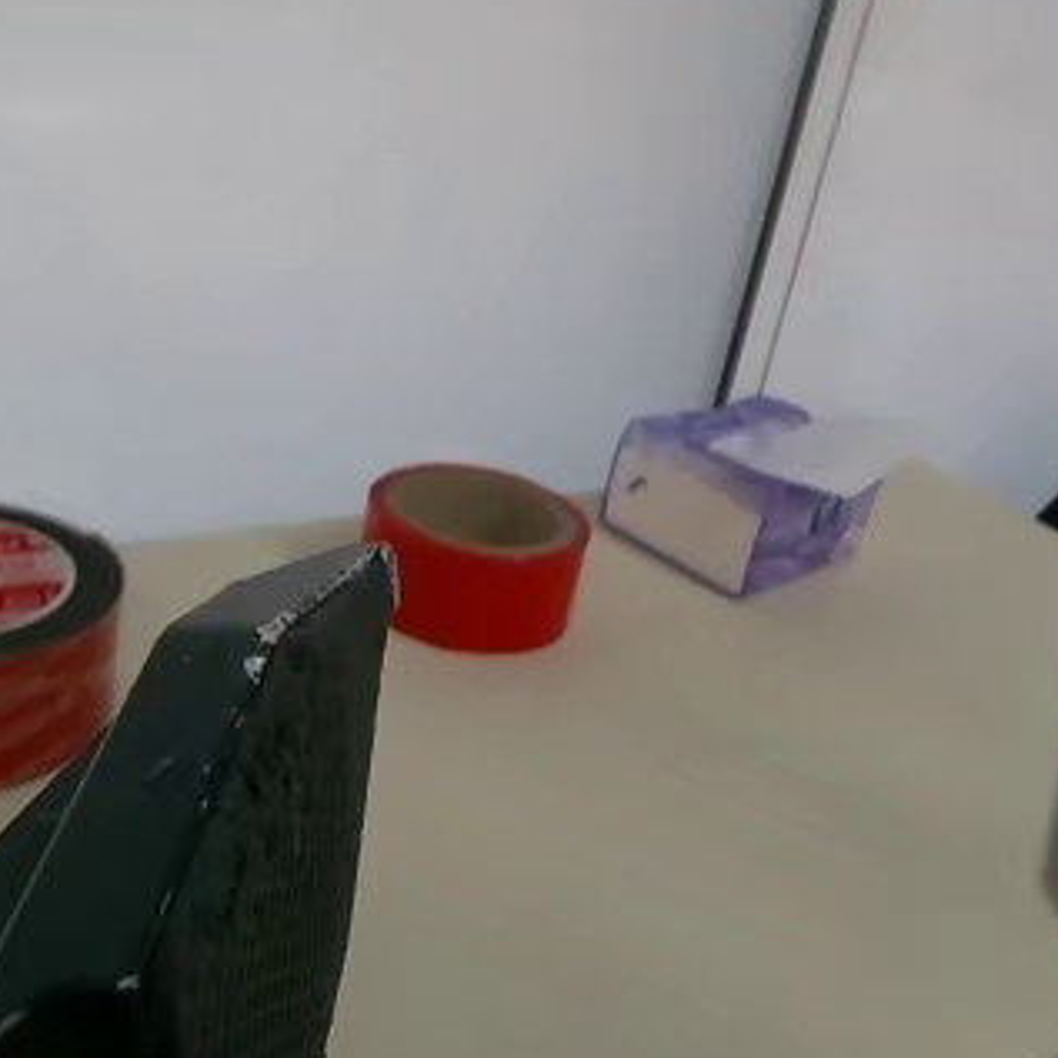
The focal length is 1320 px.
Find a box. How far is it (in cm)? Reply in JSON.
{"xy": [749, 495], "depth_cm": 64.7}
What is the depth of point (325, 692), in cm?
8.3
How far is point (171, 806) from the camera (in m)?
0.064
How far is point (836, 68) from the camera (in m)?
1.030
